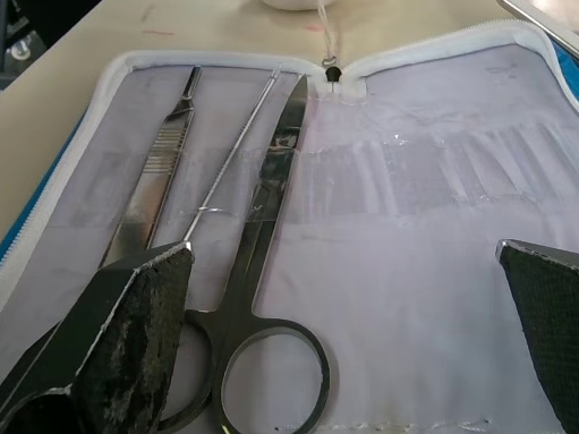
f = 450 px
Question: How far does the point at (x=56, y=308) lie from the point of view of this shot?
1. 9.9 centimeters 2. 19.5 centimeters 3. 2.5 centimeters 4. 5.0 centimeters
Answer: 1

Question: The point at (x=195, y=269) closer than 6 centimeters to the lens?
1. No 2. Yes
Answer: 1

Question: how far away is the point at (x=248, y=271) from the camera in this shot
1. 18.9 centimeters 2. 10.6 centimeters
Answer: 2

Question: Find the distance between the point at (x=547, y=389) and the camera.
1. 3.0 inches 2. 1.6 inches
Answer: 1

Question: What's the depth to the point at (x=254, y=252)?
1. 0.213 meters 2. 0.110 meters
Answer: 2

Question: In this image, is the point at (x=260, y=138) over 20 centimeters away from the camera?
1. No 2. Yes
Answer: 1

